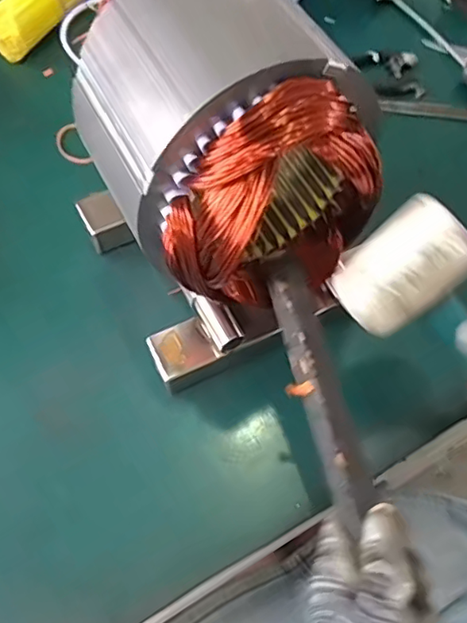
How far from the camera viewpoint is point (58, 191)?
1.552ft

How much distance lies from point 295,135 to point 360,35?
1.234 feet

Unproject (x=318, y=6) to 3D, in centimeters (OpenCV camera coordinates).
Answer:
(8.8, -31.3, 60.7)

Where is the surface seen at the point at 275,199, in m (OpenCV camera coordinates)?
(0.029, -0.076, 0.388)

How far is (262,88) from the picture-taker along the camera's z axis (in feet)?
0.927

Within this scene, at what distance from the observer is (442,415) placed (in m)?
0.373

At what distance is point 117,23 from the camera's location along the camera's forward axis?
0.310 m

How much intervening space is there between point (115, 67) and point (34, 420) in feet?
0.820

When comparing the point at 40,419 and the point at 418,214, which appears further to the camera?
the point at 40,419

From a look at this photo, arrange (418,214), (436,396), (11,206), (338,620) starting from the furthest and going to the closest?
(11,206) → (436,396) → (418,214) → (338,620)

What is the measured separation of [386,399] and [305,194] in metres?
0.151

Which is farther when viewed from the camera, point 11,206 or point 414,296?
point 11,206

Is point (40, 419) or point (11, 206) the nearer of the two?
point (40, 419)

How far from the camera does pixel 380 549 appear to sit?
272 mm

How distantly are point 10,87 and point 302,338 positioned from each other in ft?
1.311

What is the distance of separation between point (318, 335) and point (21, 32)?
434 millimetres

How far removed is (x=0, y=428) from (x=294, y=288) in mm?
238

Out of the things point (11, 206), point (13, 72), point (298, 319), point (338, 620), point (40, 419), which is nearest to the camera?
point (338, 620)

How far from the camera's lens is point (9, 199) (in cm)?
47.4

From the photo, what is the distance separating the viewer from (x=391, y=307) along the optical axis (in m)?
0.304

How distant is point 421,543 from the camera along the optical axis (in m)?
0.486

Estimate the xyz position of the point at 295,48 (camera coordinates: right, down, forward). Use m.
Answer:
(0.030, -0.126, 0.282)

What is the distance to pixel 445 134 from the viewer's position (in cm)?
55.1
